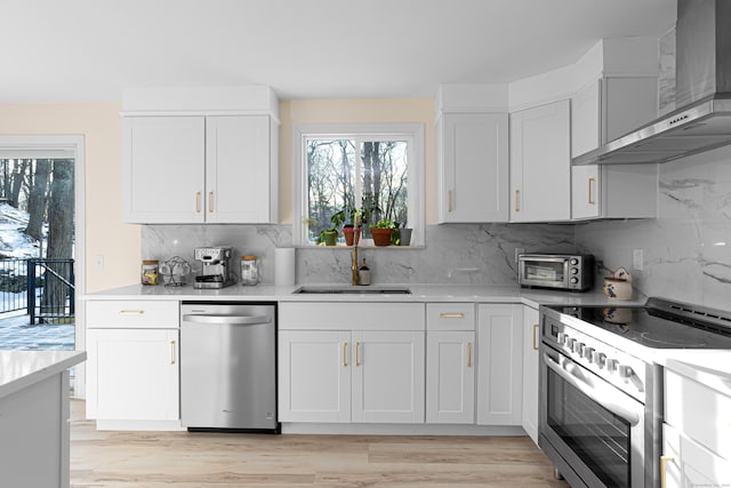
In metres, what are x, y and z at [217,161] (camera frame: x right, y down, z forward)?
(-1.03, -0.58, 3.25)

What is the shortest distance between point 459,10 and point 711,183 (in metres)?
1.43

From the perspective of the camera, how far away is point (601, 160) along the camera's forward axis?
2.43 meters

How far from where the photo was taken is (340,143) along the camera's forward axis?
367 cm

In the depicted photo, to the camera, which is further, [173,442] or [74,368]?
[74,368]

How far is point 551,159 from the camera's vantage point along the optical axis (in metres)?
2.97

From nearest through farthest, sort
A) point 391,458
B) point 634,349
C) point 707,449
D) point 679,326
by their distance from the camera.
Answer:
1. point 707,449
2. point 634,349
3. point 679,326
4. point 391,458

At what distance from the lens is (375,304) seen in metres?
2.91

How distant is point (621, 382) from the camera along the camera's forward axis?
1.71 meters

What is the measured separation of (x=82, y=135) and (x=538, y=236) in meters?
3.62

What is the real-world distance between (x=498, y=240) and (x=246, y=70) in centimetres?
215

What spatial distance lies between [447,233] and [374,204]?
61cm

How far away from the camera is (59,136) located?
12.0ft

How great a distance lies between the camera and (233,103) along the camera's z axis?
127 inches

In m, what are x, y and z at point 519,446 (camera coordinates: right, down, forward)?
(0.94, 1.24, 2.85)

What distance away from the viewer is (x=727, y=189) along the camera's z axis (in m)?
2.06

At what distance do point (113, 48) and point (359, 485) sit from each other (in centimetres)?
275

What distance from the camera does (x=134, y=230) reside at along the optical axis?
144 inches

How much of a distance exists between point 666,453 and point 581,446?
1.94ft

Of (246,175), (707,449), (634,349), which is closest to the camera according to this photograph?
(707,449)

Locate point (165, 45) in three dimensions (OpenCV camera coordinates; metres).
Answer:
(-1.12, -1.11, 2.60)

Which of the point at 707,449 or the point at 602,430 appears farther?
the point at 602,430

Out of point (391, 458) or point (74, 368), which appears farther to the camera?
point (74, 368)
